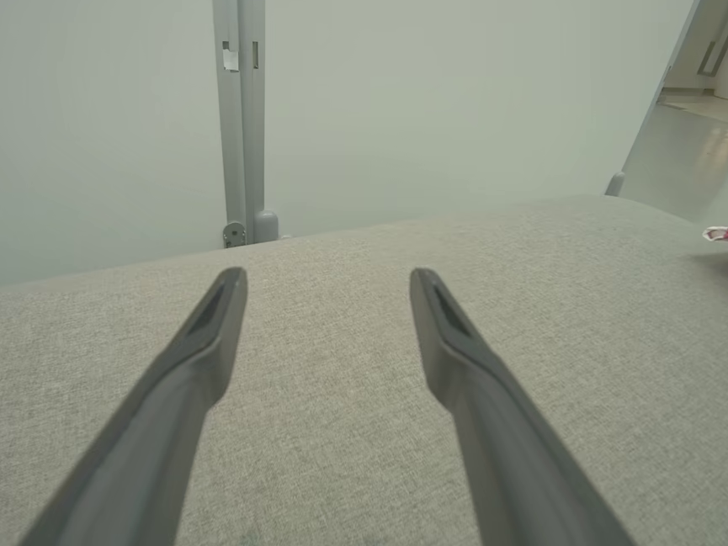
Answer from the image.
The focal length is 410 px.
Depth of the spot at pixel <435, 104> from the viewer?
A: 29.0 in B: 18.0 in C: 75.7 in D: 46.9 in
A

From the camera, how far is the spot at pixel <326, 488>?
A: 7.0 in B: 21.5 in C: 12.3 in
A

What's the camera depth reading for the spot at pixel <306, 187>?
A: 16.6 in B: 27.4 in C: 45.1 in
B

